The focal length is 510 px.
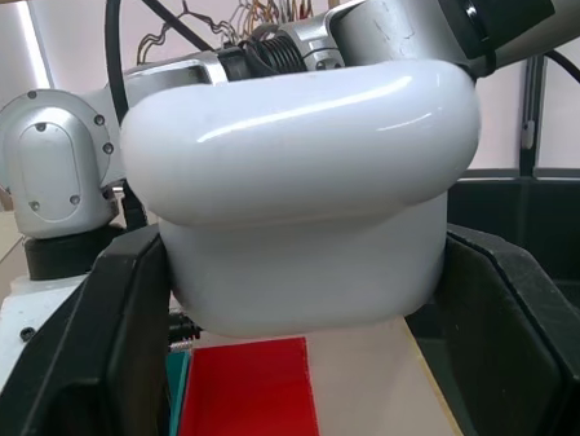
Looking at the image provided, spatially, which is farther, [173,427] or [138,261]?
[173,427]

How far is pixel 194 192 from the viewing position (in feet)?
0.238

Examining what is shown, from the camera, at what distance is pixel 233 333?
9.6cm

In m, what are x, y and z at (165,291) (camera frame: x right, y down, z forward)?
(-0.023, 0.013, 0.091)

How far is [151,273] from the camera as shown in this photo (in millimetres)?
83

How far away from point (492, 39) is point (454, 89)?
23.1 cm

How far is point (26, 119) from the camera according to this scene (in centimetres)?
21.4

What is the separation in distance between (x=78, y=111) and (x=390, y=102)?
18.7 centimetres

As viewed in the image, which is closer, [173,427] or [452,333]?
[452,333]

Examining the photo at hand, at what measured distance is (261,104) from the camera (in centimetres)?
7.4

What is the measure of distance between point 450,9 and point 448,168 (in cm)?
23.8

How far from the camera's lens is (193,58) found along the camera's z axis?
25.9 centimetres

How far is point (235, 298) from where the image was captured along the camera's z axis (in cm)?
9.2

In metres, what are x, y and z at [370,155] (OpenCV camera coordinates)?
(0.011, -0.009, 0.073)

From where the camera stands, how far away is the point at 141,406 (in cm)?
7.0

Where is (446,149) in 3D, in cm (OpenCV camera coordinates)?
(2.2, -1.0, 7.4)

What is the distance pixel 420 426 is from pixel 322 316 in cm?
21.6

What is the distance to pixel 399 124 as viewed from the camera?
0.072m

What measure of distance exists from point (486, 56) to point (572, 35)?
4.4 cm

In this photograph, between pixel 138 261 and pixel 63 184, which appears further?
pixel 63 184
